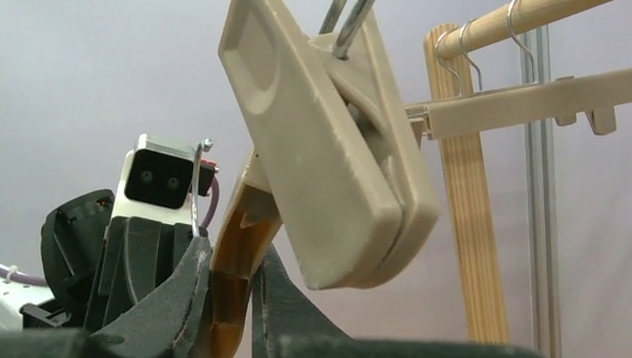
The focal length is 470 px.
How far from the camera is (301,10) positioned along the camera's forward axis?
75.2 cm

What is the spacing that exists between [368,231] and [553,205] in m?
0.865

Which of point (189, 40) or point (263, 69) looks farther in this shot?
point (189, 40)

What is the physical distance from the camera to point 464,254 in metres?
0.622

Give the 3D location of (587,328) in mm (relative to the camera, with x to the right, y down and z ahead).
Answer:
(431, 241, 805)

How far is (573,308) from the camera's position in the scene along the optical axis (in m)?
0.829

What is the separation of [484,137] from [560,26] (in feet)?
0.652

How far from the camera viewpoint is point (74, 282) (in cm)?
32.9

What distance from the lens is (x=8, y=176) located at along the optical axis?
70.0 centimetres

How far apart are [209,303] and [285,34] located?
0.060 meters

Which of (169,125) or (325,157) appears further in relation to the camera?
(169,125)

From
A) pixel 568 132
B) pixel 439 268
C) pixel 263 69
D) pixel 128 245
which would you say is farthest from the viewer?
pixel 439 268

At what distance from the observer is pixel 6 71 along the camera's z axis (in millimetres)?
685

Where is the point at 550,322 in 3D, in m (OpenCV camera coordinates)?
(0.406, 0.251, 0.872)

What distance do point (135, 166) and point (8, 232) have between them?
0.570 metres

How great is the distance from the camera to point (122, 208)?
29.8 cm

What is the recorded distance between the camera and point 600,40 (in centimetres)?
71.0

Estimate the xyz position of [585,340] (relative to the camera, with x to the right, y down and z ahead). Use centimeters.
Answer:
(43.2, 26.3, 81.2)

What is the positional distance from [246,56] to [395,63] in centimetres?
72.0

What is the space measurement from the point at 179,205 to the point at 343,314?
1.884 ft

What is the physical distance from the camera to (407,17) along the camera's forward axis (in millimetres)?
780

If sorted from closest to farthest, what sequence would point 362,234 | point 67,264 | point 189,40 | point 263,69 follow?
point 362,234
point 263,69
point 67,264
point 189,40

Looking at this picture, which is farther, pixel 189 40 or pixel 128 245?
pixel 189 40
